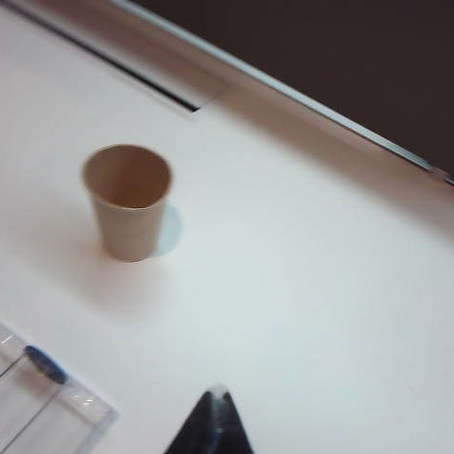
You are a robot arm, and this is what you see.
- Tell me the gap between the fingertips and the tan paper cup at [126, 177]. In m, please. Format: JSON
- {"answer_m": 0.338}
